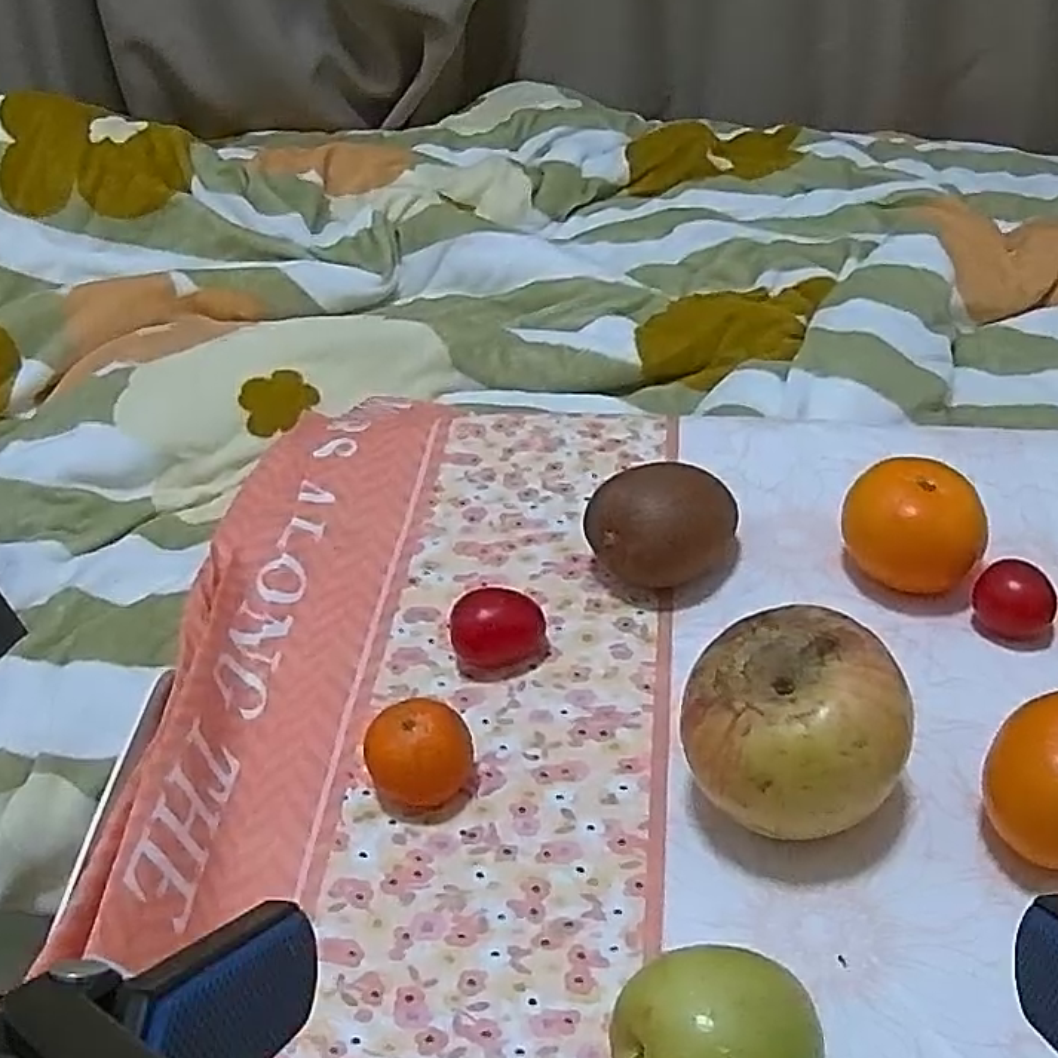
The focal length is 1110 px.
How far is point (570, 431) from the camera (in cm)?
52.1
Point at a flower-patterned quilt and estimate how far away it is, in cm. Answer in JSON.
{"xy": [101, 310], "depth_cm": 91.5}
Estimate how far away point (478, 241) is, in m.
1.009
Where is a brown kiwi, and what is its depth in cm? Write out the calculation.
Location: (662, 526)
Edges: (597, 555), (728, 490)
Size in pixels = √((728 − 597)² + (555 − 490)²) = 146 px
Physical size ≈ 5.9 cm
Distance = focal length × physical size / size in pixels = 1110 × 5.9 / 146 = 44.9 cm
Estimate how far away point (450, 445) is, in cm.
51.0
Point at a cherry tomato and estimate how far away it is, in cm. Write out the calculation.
Location: (497, 625)
Edges: (452, 639), (544, 616)
Size in pixels = √((544 − 452)² + (639 − 616)²) = 95 px
Physical size ≈ 3.5 cm
Distance = focal length × physical size / size in pixels = 1110 × 3.5 / 95 = 40.9 cm
